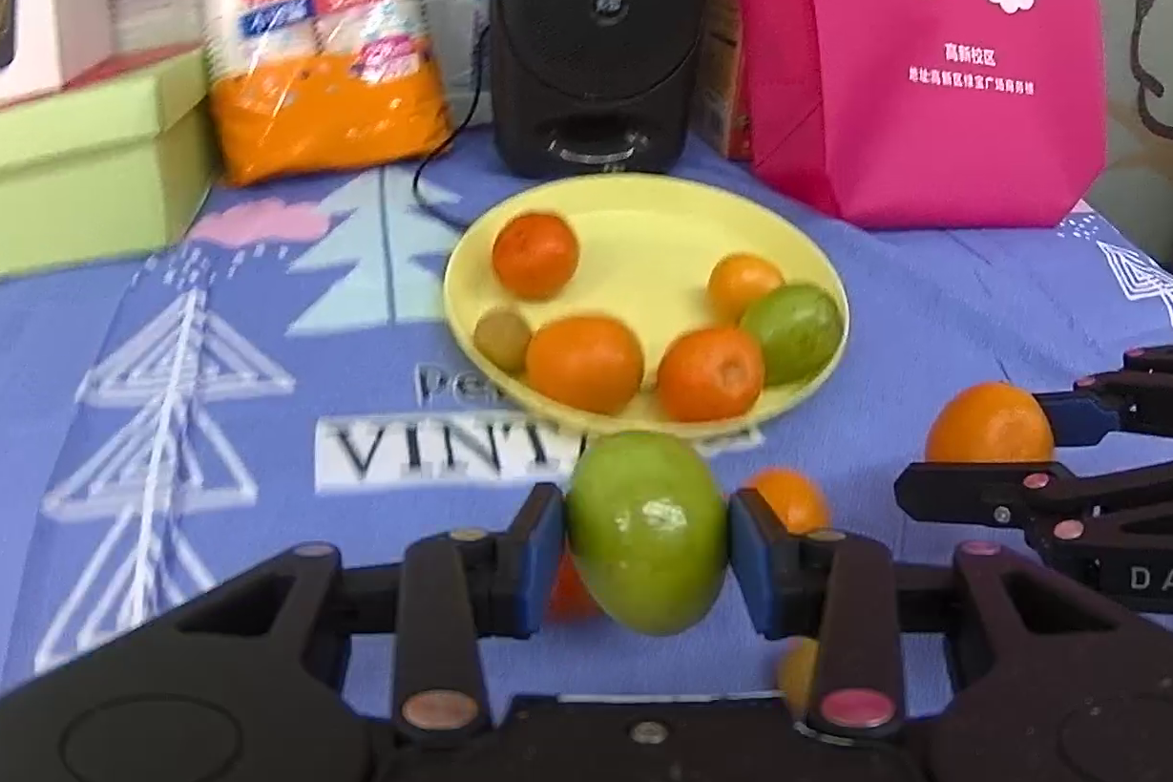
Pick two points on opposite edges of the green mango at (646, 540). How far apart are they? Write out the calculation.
True size ≈ 4.3 cm
Edge pixels: (646, 433), (646, 635)
Apparent size = 635 − 433 = 202 px
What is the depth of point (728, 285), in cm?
31.6
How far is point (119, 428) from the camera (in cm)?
22.2
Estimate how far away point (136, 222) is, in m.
0.304
